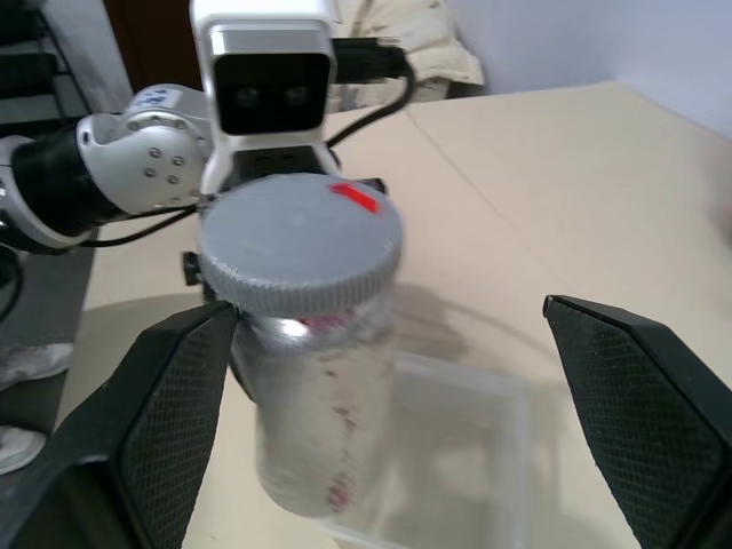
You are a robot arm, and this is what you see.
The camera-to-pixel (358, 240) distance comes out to 4.0 in.
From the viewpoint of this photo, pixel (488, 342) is 13.8 in away.
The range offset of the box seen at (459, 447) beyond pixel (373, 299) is 7.3 in.
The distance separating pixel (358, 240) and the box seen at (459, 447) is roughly 8.8 in.
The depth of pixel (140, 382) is 2.6 in.
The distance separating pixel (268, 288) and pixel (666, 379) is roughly 2.7 in.
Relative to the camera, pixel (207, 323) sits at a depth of 3.2 in.
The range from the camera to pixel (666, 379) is 2.6 in.
